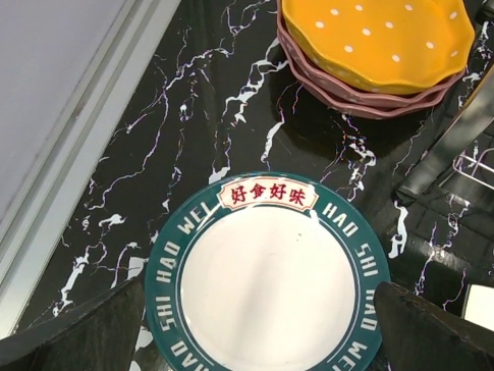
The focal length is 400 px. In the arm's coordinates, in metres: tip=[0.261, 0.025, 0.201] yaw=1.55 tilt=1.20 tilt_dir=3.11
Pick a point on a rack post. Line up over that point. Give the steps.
Rack post: at (490, 97)
Spot straight below the gripper: (254, 339)
Error right in the picture ~ 0.139 m
Error up in the picture ~ 0.135 m
Picture right, in the arm's axes = (cos(yaw), sin(yaw)) = (cos(1.55), sin(1.55)) = (0.021, 1.000)
Picture up, in the arm's axes = (-sin(yaw), cos(yaw)) = (-1.000, 0.021)
Move = error right * picture right + error up * picture up = 0.139 * (0.021, 1.000) + 0.135 * (-1.000, 0.021) = (-0.132, 0.142) m
Target = tip + move = (0.261, 0.025) + (-0.132, 0.142) = (0.129, 0.167) m
Distance to move = sqrt((-0.132)**2 + 0.142**2) = 0.194 m
Lined up before the move (within 0.02 m)? 0.194 >= 0.02, so no
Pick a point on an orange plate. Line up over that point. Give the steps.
Orange plate: at (378, 35)
Spot straight below the gripper: (254, 339)
Error right in the picture ~ 0.110 m
Error up in the picture ~ 0.279 m
Picture right, in the arm's axes = (cos(yaw), sin(yaw)) = (cos(1.55), sin(1.55)) = (0.021, 1.000)
Picture up, in the arm's axes = (-sin(yaw), cos(yaw)) = (-1.000, 0.021)
Move = error right * picture right + error up * picture up = 0.110 * (0.021, 1.000) + 0.279 * (-1.000, 0.021) = (-0.277, 0.116) m
Target = tip + move = (0.261, 0.025) + (-0.277, 0.116) = (-0.016, 0.141) m
Distance to move = sqrt((-0.277)**2 + 0.116**2) = 0.300 m
Lined up before the move (within 0.02 m)? 0.300 >= 0.02, so no
